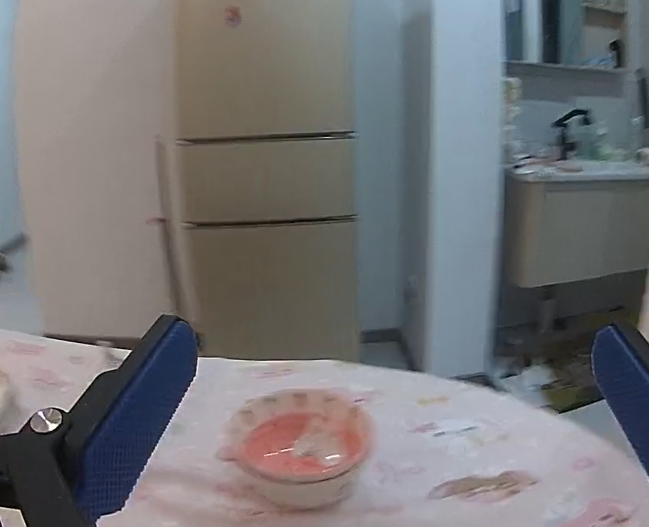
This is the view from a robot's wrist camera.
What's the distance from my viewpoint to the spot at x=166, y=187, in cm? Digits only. 158.6
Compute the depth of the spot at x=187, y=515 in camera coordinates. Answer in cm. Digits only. 35.3
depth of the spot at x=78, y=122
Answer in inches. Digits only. 66.6
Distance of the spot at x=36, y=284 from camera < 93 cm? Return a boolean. false
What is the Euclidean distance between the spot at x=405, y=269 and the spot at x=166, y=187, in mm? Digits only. 954
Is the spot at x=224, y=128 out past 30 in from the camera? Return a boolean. true
